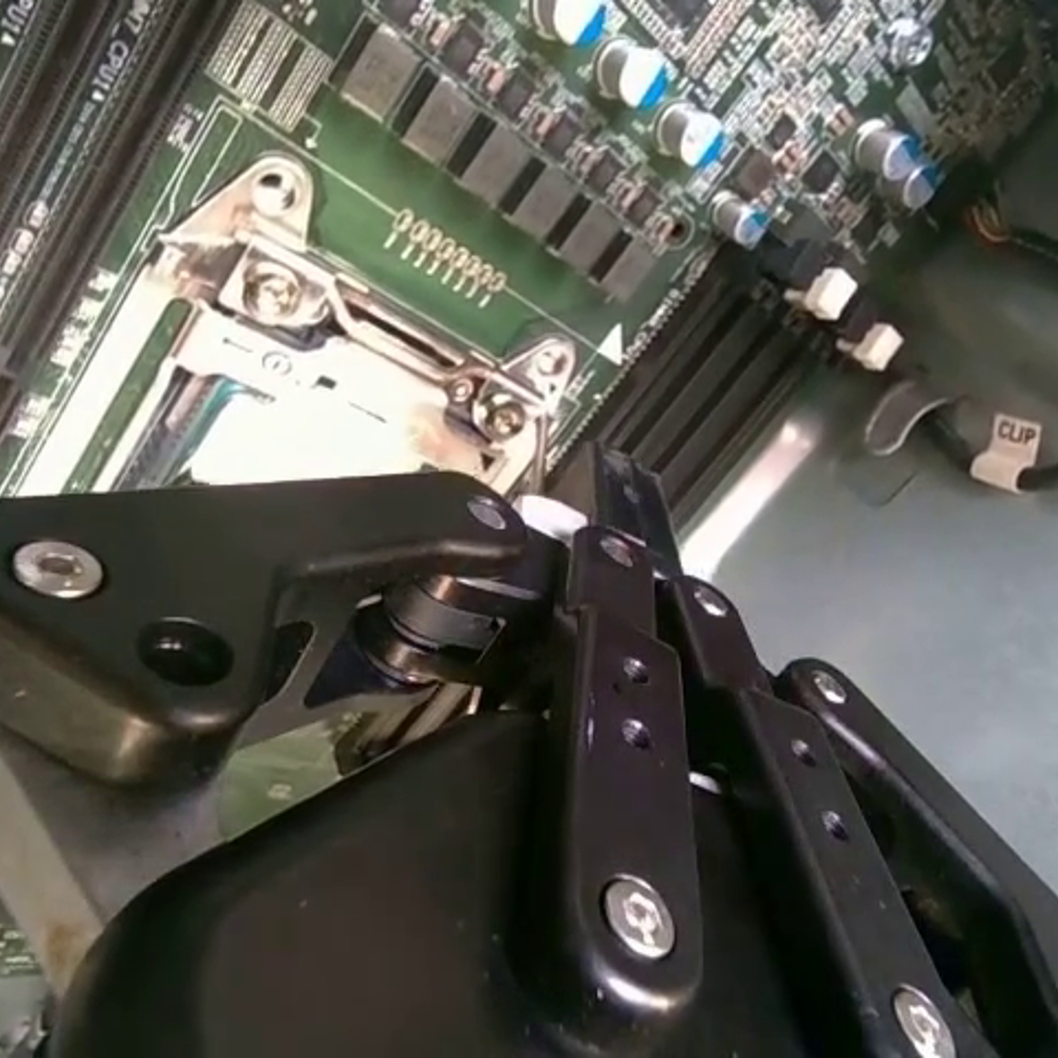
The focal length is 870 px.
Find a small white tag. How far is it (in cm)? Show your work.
Pixel: (1012, 450)
Endpoints: (992, 486), (1025, 419)
Span in pixels = sqrt((1025 - 992)^2 + (486 - 419)^2) = 75 px
True span ≈ 1.4 cm
Depth = focal length * true span / span in pixels = 870 * 1.4 / 75 = 16.2 cm
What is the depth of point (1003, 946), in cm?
8.6
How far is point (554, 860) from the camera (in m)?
0.066
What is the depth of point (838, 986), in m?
0.066
